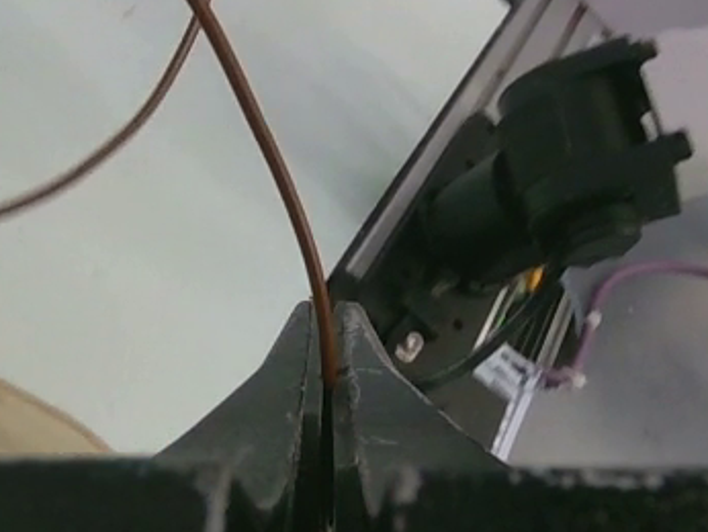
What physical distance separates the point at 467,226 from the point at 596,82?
0.331 ft

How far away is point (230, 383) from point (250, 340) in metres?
0.02

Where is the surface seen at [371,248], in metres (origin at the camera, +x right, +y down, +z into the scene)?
(0.009, -0.010, 0.426)

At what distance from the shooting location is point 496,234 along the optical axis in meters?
0.40

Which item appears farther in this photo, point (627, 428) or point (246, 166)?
point (627, 428)

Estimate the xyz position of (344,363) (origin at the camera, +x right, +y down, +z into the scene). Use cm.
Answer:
(-0.1, 1.4, 11.4)

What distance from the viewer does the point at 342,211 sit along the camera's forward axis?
1.411 ft

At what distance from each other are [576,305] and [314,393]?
0.42m

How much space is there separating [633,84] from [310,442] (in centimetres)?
30.2

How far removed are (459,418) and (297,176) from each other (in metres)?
0.15

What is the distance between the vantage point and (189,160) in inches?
15.18

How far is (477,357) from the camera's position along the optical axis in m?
0.43

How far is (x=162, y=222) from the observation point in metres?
0.36

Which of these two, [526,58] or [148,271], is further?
[526,58]

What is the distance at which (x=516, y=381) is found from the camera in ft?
1.47

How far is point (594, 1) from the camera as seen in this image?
2.154 feet

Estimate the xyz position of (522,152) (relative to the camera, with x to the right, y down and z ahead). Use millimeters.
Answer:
(76, -52, 362)

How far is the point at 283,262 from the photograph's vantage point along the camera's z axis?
0.40 m

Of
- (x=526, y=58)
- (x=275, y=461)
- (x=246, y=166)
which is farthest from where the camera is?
(x=526, y=58)

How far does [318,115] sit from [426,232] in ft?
0.29

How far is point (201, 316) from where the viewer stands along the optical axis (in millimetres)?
358

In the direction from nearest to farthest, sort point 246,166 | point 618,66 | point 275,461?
1. point 275,461
2. point 618,66
3. point 246,166

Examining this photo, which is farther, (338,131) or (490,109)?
(490,109)
